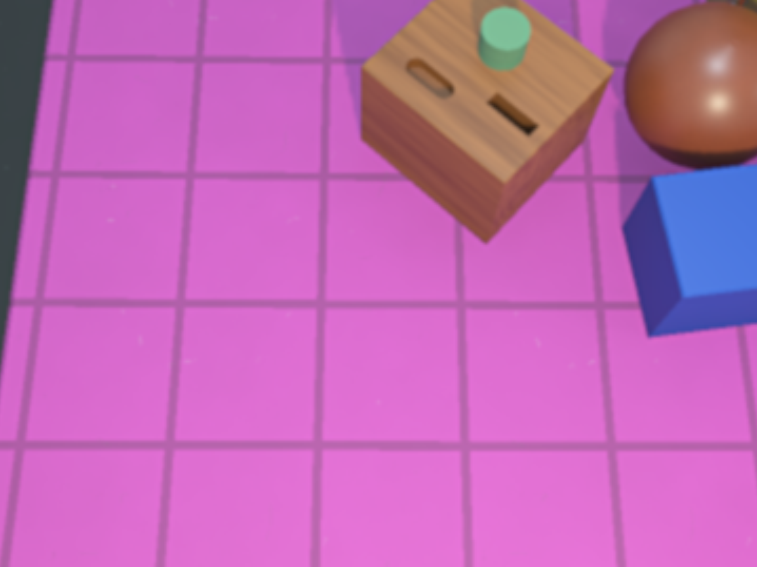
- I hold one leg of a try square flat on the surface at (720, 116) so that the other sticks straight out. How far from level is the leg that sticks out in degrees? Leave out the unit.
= 40
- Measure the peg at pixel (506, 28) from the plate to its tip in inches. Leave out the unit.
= 0.6
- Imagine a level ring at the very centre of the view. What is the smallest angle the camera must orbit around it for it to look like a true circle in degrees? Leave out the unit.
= 19
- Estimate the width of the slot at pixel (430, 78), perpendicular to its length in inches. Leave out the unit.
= 0.3
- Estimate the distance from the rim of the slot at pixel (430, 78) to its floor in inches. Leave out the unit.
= 0.3
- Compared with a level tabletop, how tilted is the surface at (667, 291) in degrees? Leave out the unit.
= 90
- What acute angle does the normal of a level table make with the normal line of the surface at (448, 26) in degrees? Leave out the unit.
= 0
